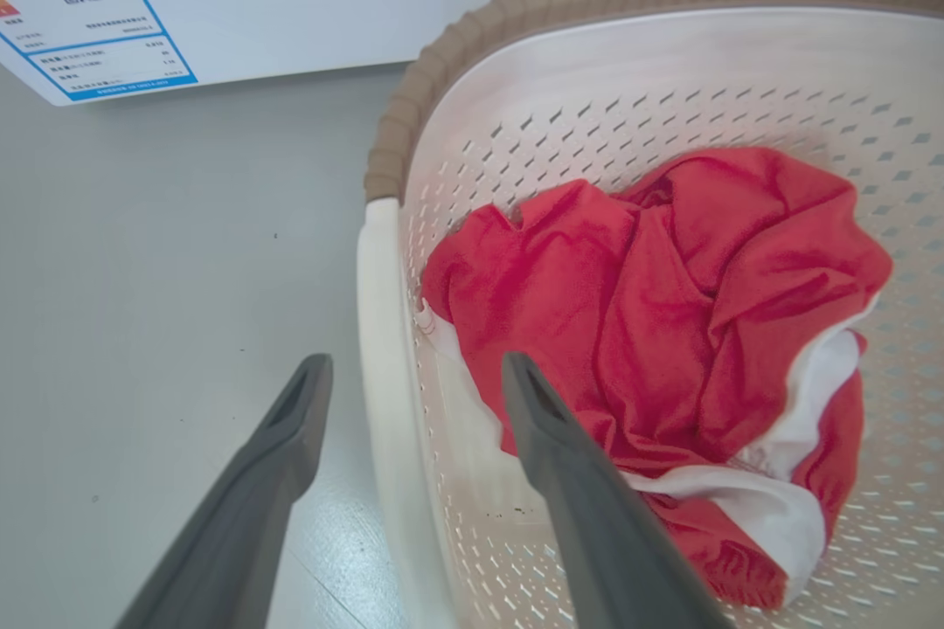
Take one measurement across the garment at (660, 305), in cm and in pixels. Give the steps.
Actual size ≈ 18.6 cm
Edges: (518, 209), (859, 440)
Size in the image = √((859 - 518)² + (440 - 209)²) = 412 px
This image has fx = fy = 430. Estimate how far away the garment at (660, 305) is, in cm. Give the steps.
Depth = focal length × actual size / size in the image = 430 × 18.6 / 412 = 19.4 cm
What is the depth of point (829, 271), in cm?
18.5
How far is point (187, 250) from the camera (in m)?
0.248
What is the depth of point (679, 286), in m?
0.214
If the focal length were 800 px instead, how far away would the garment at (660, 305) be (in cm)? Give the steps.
Depth = focal length × actual size / size in the image = 800 × 18.6 / 412 = 36.1 cm
